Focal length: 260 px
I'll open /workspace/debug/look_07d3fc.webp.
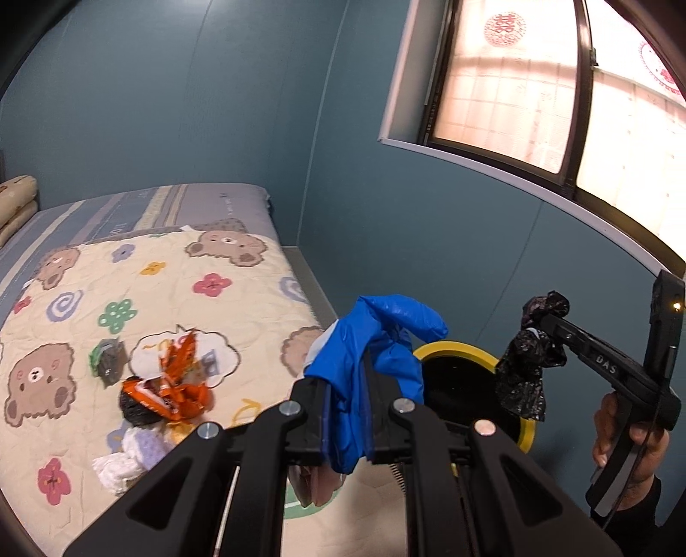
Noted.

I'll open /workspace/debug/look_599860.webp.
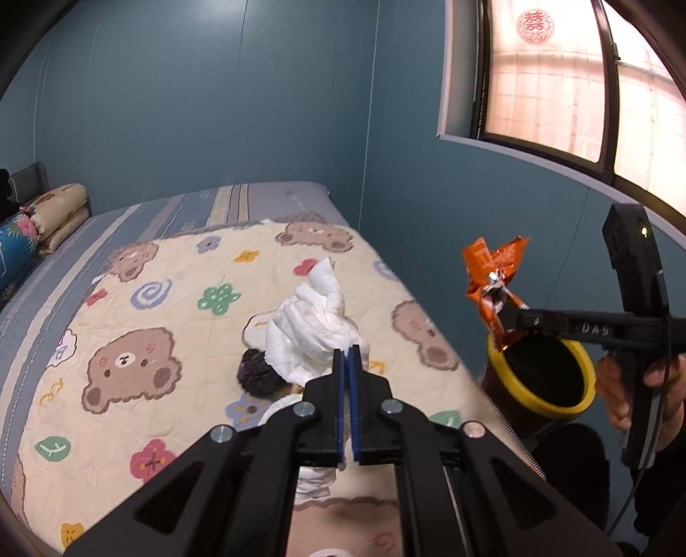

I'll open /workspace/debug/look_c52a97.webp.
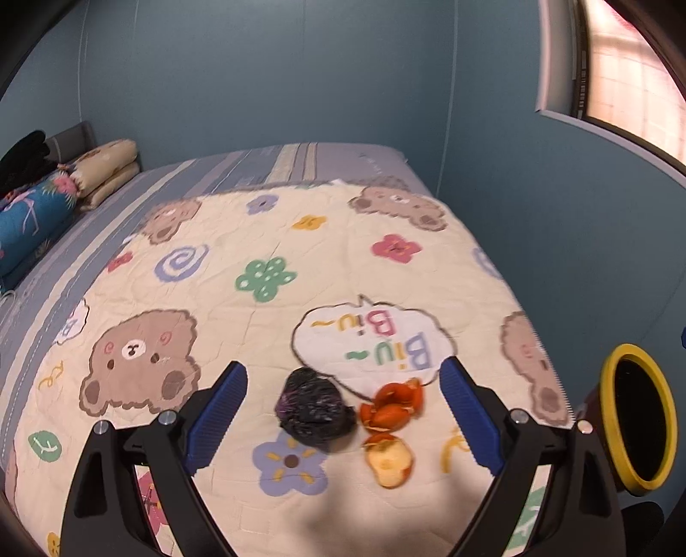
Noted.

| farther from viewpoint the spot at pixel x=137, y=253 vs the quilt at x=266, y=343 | spot at pixel x=137, y=253 |
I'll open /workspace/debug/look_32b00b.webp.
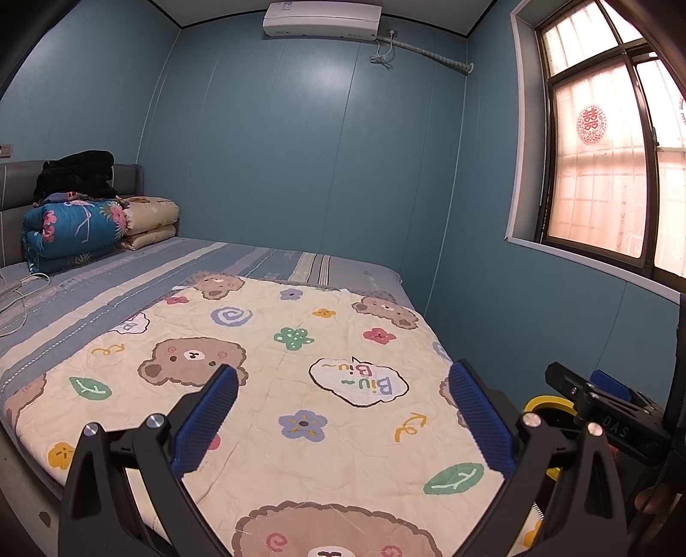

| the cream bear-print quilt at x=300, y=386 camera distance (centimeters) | 47.1 |
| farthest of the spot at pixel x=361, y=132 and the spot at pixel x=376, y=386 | spot at pixel x=361, y=132 |
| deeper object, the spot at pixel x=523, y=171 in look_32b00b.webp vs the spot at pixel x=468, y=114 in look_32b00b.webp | spot at pixel x=468, y=114 in look_32b00b.webp |
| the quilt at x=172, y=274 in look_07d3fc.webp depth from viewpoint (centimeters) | 51.2 |
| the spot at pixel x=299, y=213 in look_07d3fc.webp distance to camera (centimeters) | 175.9 |
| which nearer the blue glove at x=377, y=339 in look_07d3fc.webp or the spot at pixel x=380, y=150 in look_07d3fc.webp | blue glove at x=377, y=339 in look_07d3fc.webp |
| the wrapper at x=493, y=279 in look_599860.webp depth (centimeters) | 21.1 |
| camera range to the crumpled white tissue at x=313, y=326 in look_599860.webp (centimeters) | 13.8 |
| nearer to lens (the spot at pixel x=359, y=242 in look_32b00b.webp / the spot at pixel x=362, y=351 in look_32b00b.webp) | spot at pixel x=362, y=351 in look_32b00b.webp |
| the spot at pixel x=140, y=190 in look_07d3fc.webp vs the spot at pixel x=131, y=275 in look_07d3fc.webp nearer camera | spot at pixel x=131, y=275 in look_07d3fc.webp |
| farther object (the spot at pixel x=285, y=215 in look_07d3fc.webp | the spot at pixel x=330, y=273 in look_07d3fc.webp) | spot at pixel x=285, y=215 in look_07d3fc.webp |
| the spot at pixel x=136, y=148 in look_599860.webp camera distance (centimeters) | 113.3 |
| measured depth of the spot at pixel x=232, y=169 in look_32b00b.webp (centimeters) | 170.2 |
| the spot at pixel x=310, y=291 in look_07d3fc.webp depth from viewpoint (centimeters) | 146.1 |
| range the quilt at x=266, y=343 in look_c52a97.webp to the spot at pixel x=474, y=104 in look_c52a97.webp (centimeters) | 138.3 |
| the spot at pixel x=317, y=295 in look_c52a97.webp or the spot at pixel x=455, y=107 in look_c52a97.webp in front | spot at pixel x=317, y=295 in look_c52a97.webp |
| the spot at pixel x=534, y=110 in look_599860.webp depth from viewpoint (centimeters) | 56.8 |
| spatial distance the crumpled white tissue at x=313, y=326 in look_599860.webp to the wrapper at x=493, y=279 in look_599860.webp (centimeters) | 17.2 |
